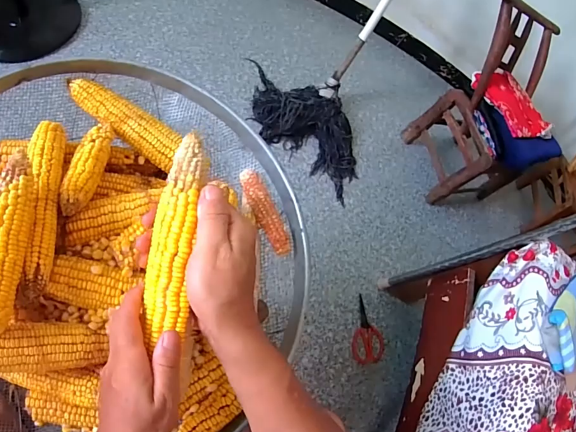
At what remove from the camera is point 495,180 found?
1.338 metres

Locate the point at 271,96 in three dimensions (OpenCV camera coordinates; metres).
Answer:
(-0.034, -0.343, 1.098)

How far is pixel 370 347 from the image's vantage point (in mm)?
991

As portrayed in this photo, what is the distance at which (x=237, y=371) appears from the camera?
30.2cm

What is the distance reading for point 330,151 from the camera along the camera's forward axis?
3.705ft

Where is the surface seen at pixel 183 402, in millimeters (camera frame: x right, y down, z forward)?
(-106, 202, 378)

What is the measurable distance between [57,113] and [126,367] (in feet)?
2.718

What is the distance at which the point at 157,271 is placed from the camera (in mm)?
306

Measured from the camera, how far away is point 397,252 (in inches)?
44.60

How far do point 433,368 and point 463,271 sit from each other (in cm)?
22.3

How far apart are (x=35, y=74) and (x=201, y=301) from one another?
37.2 cm

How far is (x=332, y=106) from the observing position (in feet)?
3.765

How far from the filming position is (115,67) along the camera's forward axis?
45.1cm

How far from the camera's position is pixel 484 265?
806 millimetres

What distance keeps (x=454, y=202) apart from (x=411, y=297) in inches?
17.71

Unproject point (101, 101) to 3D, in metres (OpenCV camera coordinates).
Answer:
(-0.226, -0.152, 0.441)
